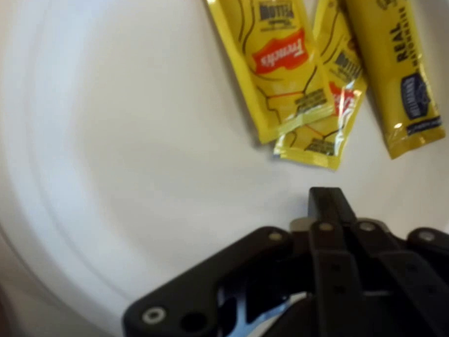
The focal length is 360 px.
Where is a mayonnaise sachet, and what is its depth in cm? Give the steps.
Pixel: (395, 72)
Opposite edges: (367, 76), (422, 59)
Span in the image = √((422 − 367)² + (76 − 59)²) = 58 px
Physical span ≈ 2.6 cm
Depth = focal length × physical span ÷ span in the image = 360 × 2.6 ÷ 58 = 16.1 cm
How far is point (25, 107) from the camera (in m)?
0.137
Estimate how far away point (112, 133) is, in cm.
15.0
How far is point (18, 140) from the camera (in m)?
0.140
